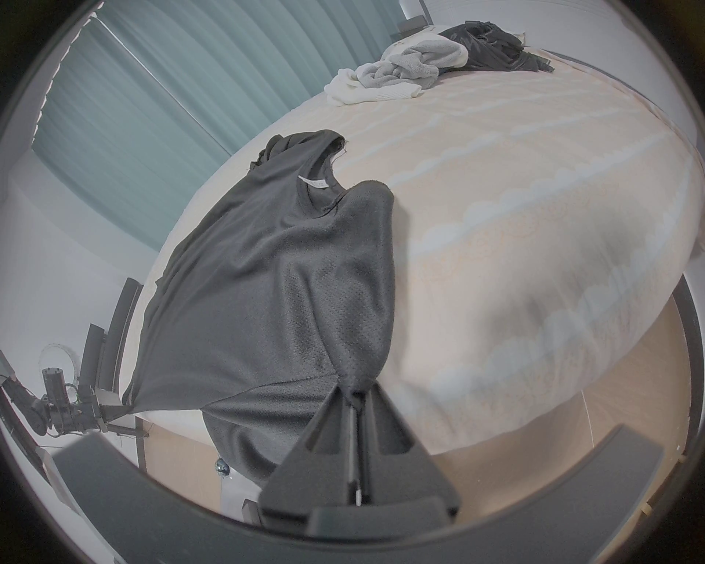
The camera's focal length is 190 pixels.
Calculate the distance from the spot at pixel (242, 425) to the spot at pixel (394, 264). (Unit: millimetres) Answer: ~169 mm.
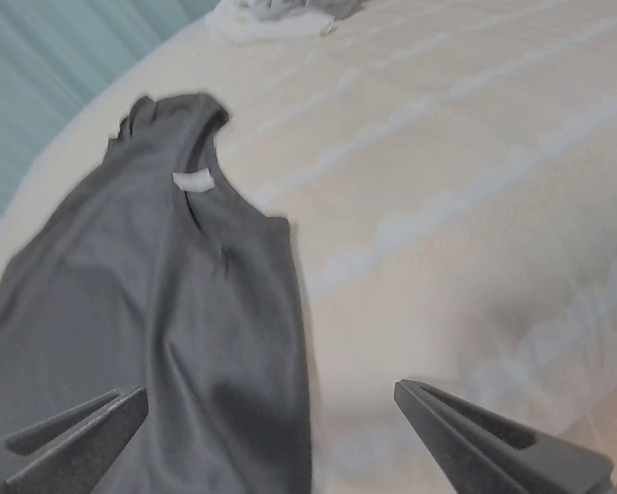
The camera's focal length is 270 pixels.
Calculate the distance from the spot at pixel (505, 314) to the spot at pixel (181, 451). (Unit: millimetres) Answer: ~162 mm.
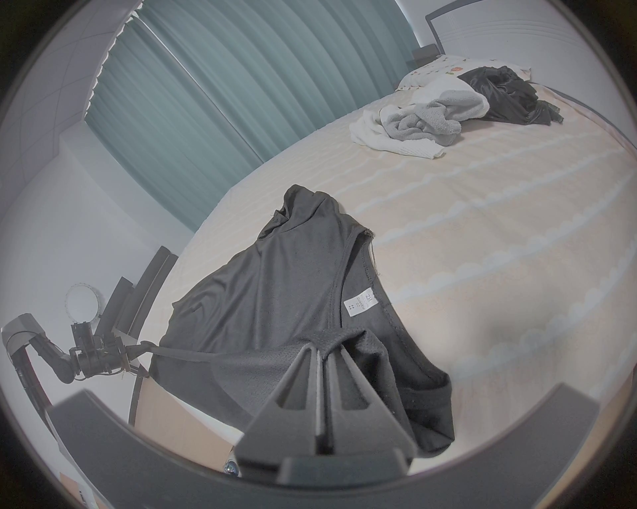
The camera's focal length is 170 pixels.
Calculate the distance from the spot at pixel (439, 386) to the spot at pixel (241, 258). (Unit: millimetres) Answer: ~380 mm.
